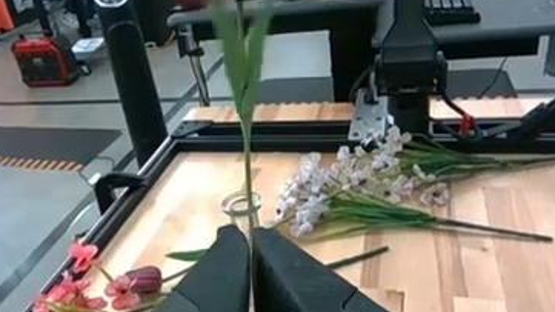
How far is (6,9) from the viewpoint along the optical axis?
5.403m

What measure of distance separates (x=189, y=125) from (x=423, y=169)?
404 millimetres

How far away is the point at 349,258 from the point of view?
56.3 cm

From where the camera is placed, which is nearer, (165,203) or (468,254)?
(468,254)

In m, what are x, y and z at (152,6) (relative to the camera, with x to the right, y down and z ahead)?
(-1.149, -1.368, 4.455)

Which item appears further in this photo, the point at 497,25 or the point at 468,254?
the point at 497,25

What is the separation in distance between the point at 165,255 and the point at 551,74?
3.099 ft

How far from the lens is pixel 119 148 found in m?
2.778

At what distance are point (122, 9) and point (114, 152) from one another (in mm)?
1351

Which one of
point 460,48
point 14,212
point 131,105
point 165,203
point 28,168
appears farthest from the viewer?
point 28,168

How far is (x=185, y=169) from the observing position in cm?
77.8

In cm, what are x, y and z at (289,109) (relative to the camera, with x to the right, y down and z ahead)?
(1.8, -8.3, 91.5)

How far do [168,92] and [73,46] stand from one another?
4.237ft

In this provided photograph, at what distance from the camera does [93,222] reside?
215.9cm

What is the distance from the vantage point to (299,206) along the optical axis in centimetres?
65.9

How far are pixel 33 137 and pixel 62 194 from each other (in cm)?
89.7

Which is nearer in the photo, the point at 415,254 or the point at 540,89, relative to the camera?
the point at 415,254

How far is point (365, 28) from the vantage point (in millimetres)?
1015

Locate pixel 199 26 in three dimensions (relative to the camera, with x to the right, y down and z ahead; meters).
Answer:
(-0.176, -0.285, 1.089)

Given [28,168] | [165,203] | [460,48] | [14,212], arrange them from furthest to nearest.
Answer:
[28,168], [14,212], [460,48], [165,203]

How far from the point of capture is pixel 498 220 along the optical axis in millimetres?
596

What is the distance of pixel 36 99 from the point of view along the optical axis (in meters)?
3.677

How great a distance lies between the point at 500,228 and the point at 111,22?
1333 mm
